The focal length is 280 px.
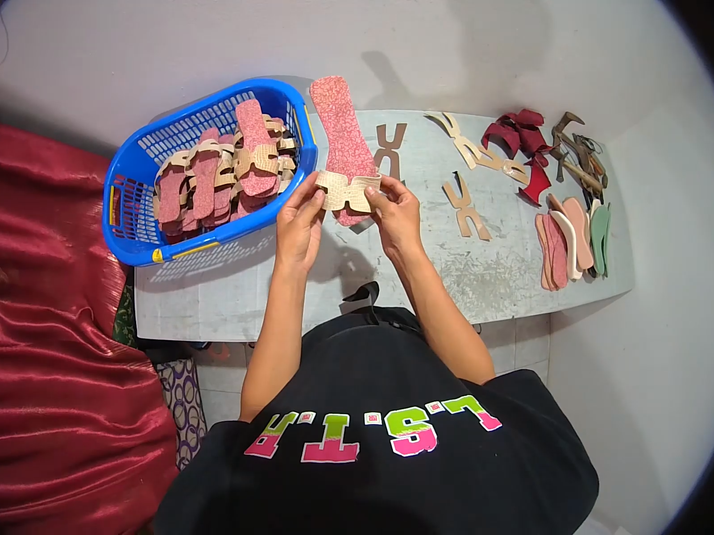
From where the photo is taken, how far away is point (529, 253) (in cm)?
74.9

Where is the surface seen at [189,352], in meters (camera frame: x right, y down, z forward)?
(-0.863, 0.450, 1.196)

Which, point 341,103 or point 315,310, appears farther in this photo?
point 315,310

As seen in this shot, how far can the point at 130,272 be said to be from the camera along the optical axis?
2.289ft

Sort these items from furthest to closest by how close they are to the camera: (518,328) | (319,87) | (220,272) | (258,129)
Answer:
(518,328) > (220,272) > (258,129) > (319,87)

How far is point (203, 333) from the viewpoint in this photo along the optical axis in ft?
2.225

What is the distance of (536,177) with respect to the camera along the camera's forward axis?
756 millimetres

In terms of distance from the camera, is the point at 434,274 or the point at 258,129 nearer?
the point at 434,274

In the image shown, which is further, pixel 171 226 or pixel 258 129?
pixel 171 226

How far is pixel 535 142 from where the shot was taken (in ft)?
2.347

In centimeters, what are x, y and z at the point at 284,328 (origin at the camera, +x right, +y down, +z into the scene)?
(-10.6, 9.1, 39.1)

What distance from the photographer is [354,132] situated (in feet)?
1.288

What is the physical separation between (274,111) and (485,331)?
4.868ft

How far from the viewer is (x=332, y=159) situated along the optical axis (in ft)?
1.337

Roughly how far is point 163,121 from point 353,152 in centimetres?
57.5

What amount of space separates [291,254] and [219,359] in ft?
4.469

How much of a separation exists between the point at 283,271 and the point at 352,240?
0.368 metres

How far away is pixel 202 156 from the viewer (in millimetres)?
567

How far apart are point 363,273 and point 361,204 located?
314 millimetres

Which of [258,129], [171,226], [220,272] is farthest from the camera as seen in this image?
[220,272]

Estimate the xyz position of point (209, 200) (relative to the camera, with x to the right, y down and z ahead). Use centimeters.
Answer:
(-32.7, -15.2, 53.9)

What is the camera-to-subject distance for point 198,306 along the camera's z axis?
0.694 meters

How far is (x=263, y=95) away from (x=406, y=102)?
0.438 metres
